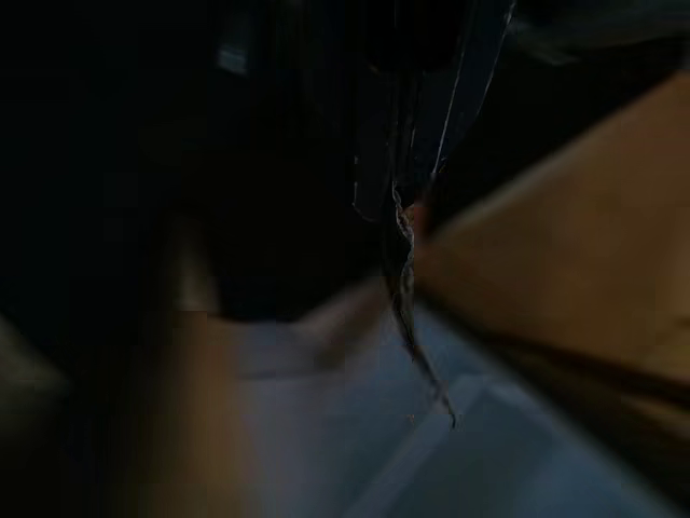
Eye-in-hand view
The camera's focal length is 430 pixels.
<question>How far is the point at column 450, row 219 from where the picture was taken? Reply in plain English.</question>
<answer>Relative to the camera, the point at column 450, row 219 sits at a depth of 82.7 cm.</answer>
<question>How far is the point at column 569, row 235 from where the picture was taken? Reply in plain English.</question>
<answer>Relative to the camera, the point at column 569, row 235 sits at a depth of 91.4 cm.</answer>
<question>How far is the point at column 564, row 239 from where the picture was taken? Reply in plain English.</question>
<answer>Relative to the camera, the point at column 564, row 239 sits at a depth of 91.2 cm.</answer>
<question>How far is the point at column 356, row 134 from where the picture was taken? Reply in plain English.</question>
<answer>Relative to the camera, the point at column 356, row 134 sits at a depth of 7.7 cm.</answer>
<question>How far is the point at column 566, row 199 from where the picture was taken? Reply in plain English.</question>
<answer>Relative to the camera, the point at column 566, row 199 sits at a depth of 88.3 cm.</answer>
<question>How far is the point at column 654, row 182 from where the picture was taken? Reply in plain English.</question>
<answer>Relative to the camera, the point at column 654, row 182 sits at a depth of 93.1 cm.</answer>
